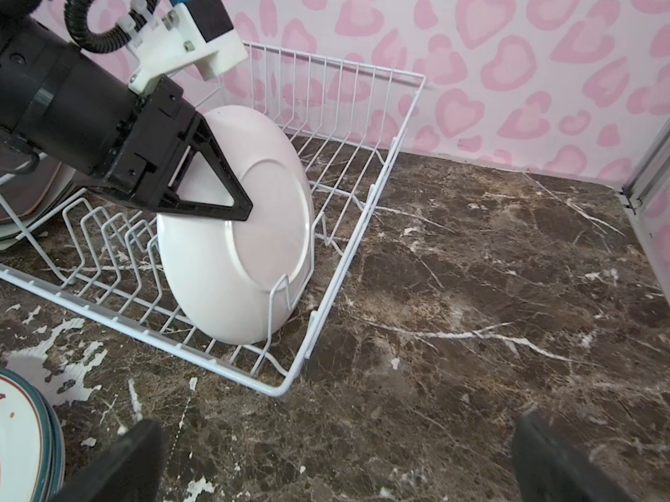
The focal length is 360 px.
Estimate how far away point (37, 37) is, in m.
0.18
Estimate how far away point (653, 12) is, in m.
0.43
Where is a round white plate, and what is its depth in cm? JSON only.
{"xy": [226, 261], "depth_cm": 27.2}
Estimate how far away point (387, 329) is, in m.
0.37
